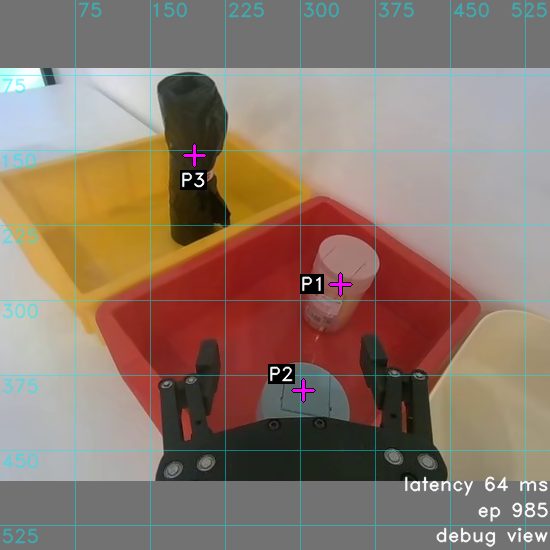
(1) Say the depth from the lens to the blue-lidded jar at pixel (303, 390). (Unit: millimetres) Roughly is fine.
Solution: 186 millimetres
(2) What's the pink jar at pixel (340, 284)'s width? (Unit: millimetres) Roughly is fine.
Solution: 45 millimetres
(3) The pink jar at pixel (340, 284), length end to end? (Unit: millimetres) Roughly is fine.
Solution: 87 millimetres
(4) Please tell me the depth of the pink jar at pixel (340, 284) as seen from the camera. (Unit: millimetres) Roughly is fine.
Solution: 259 millimetres
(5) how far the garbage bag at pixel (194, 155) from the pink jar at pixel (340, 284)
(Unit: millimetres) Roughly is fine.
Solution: 157 millimetres
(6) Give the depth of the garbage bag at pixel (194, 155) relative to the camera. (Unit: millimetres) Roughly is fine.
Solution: 276 millimetres
